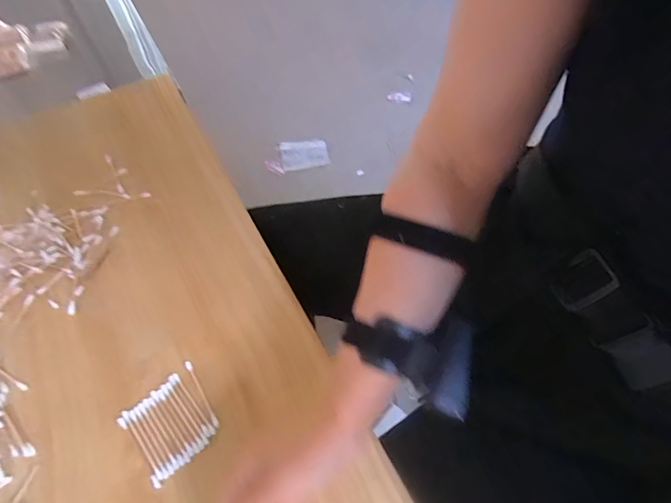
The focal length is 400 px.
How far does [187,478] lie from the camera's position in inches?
12.85

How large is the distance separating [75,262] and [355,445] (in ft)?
1.237

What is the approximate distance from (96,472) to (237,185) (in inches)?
46.64

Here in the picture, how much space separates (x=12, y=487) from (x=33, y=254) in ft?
0.791

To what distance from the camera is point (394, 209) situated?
30.0cm

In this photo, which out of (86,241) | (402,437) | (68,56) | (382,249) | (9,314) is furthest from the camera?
(68,56)

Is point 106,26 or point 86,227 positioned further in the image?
point 106,26

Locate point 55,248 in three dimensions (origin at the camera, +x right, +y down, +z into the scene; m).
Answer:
(-0.320, -0.003, 0.466)

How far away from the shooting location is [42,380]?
38.4 centimetres

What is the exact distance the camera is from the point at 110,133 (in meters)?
0.694

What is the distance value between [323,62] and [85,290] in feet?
3.905

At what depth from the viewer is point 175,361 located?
387 mm

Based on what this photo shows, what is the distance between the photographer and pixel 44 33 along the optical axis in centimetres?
84.8

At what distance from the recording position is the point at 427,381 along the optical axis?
0.921 ft

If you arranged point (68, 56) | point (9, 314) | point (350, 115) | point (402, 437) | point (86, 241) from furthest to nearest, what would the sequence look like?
point (350, 115) > point (68, 56) > point (86, 241) > point (9, 314) > point (402, 437)

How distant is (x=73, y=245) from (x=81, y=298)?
2.99 inches

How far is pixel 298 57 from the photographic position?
1.302 metres

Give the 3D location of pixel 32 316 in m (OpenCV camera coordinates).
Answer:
(-0.315, 0.068, 0.423)

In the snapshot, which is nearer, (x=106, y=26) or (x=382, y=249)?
(x=382, y=249)

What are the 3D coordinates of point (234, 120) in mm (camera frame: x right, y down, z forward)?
(-314, -407, 1266)

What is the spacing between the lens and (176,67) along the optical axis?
1.024 m

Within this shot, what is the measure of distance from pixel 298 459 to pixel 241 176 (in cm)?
126.4

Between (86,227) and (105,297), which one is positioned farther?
(86,227)
